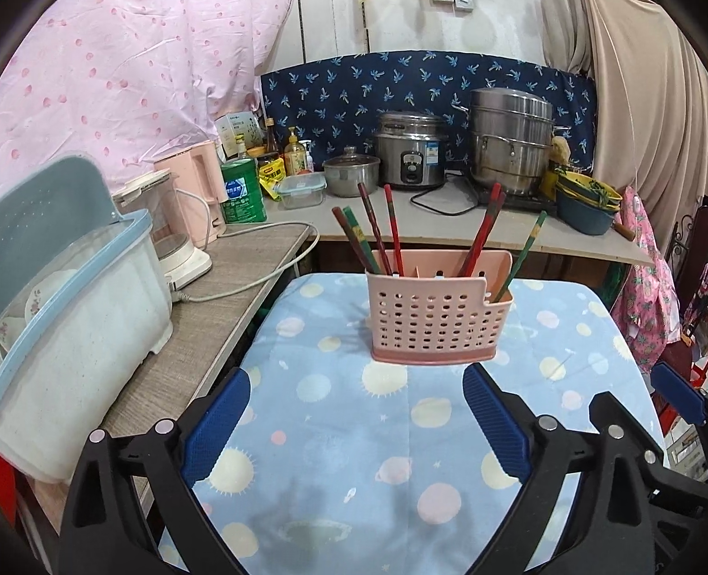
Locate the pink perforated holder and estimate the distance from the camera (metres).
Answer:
[437,322], 0.330 metres

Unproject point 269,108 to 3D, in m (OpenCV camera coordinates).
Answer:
(-0.377, -0.803, 1.011)

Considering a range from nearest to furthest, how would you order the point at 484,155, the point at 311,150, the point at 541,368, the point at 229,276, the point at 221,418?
the point at 221,418, the point at 541,368, the point at 229,276, the point at 484,155, the point at 311,150

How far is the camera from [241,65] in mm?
732

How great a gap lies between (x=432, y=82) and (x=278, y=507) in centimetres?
126.2

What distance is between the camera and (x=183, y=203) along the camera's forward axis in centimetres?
51.3

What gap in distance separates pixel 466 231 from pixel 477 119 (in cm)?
38.3

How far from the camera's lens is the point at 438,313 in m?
0.322

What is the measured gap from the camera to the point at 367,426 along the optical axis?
0.308 m

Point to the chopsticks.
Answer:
[393,229]

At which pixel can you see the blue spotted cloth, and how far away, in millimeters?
[390,464], 265 millimeters

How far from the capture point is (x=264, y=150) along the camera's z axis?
0.959 metres

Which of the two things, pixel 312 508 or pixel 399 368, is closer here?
pixel 312 508

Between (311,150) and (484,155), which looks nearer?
(484,155)

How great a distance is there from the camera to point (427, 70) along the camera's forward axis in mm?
798

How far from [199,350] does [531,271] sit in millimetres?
859

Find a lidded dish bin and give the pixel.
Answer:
(79,310)

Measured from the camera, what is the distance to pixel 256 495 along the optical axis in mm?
236

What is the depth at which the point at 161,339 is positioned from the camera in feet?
1.125

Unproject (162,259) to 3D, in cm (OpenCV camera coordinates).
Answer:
(-38.1, -5.6, 45.4)

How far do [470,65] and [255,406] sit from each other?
49.04 inches
